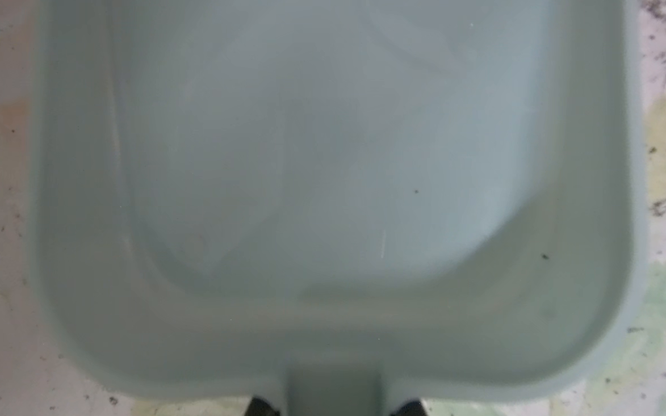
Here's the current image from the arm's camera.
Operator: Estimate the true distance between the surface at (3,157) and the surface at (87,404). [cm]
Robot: Around 8.5 cm.
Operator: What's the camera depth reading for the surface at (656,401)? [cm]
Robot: Around 12.7 cm.
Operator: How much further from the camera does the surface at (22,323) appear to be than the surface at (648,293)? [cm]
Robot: Around 2.0 cm.
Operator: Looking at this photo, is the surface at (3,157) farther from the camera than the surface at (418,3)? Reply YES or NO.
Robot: YES.
